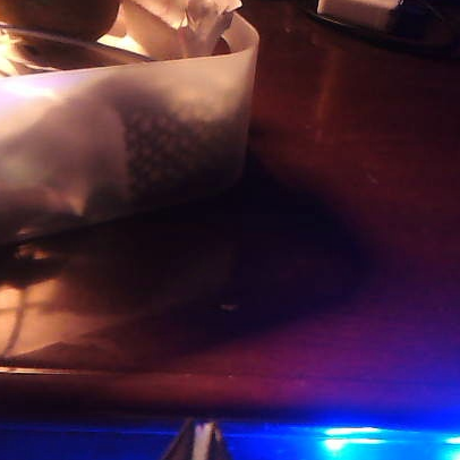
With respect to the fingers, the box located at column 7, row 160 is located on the left.
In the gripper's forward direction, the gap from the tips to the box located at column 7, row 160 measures 14.4 cm.
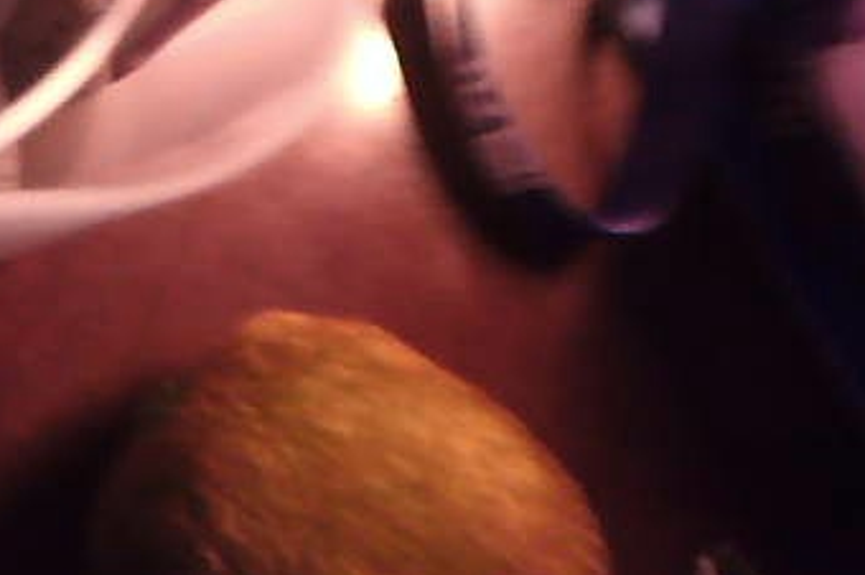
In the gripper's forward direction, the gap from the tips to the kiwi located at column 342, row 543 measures 2.3 cm.
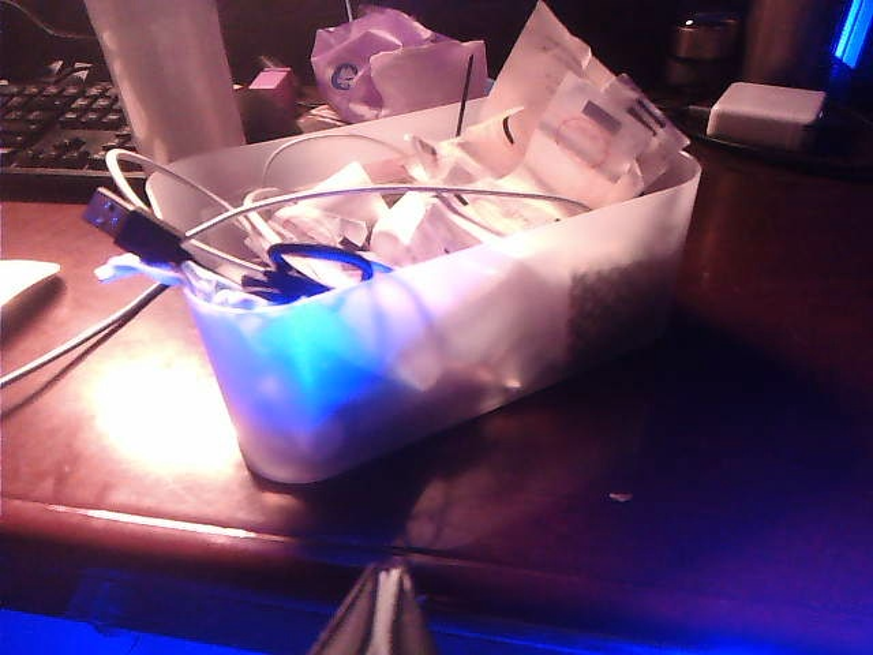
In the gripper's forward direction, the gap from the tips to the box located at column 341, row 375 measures 11.9 cm.
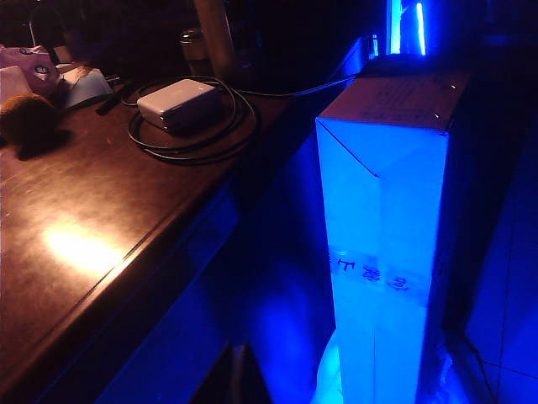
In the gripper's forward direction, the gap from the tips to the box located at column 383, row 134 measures 23.8 cm.
